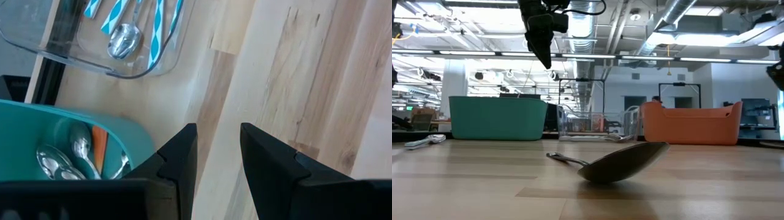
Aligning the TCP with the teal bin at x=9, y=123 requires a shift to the left.
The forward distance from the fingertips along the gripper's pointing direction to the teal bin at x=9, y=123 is thirteen centimetres.
